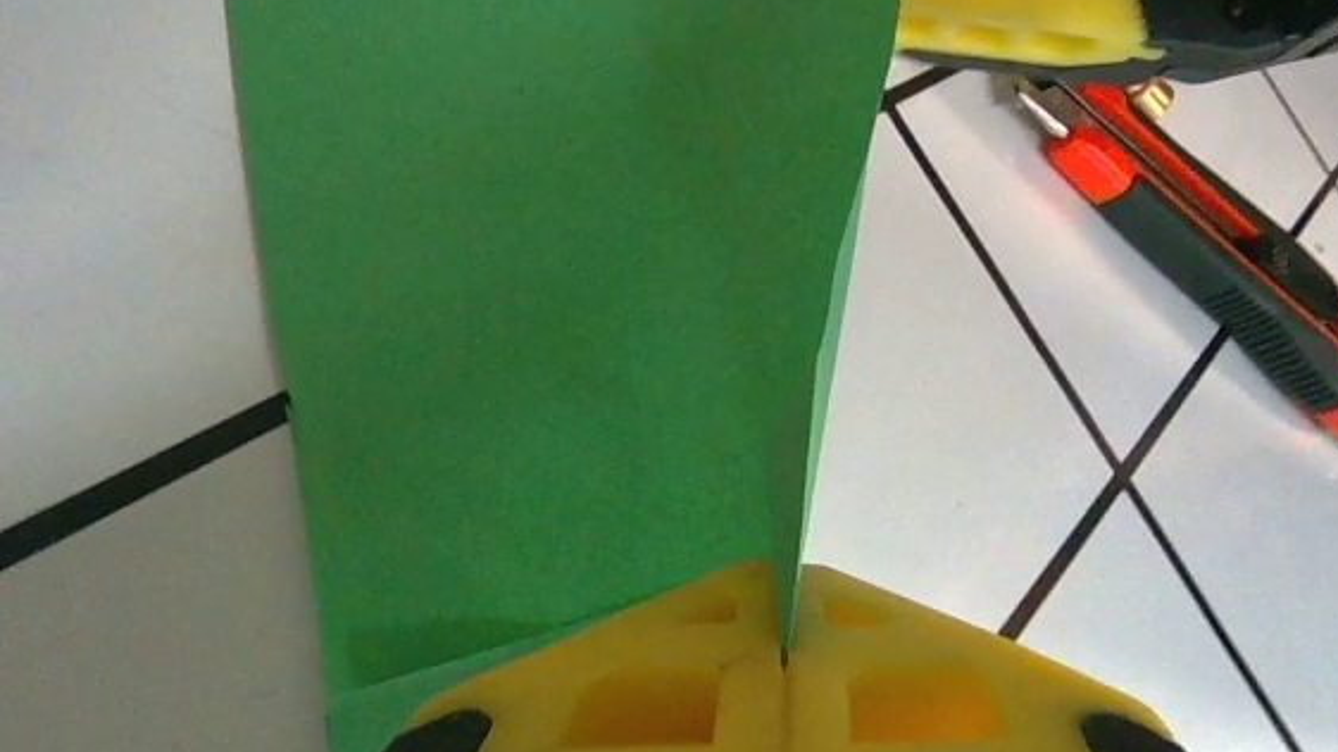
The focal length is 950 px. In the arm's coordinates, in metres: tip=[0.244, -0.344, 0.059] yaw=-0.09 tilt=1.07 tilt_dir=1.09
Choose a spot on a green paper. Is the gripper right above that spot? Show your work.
Green paper: pixel (558, 148)
Where the gripper would land: (567, 654)
Gap right in the image ≈ -0.018 m
Gap up in the image ≈ 0.064 m
Image right, in the arm's axes = (cos(yaw), sin(yaw)) = (cos(-0.09), sin(-0.09)) = (0.996, -0.090)
Image up, in the arm's axes = (-sin(yaw), cos(yaw)) = (0.090, 0.996)
Move = gap right × image right + gap up × image up = -0.018 × (0.996, -0.090) + 0.064 × (0.090, 0.996) = (-0.012, 0.065) m
New position = tip + move = (0.244, -0.344) + (-0.012, 0.065) = (0.232, -0.279) m
Distance to move = √((-0.012)² + 0.065²) = 0.066 m
Lined up (within 0.02 m)? 0.066 ≥ 0.02, so no
